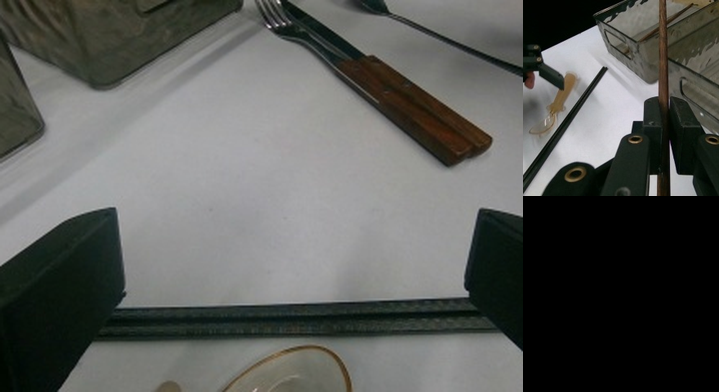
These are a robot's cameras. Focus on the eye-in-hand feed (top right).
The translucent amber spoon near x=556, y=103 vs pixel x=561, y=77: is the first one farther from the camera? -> Yep.
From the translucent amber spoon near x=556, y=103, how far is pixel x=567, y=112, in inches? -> 1.0 inches.
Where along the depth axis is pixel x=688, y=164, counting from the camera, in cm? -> 7.2 centimeters.
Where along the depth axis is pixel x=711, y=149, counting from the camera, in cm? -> 5.9 centimeters.
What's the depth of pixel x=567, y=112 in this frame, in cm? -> 29.0 centimeters.
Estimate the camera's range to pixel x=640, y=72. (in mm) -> 275 millimeters.
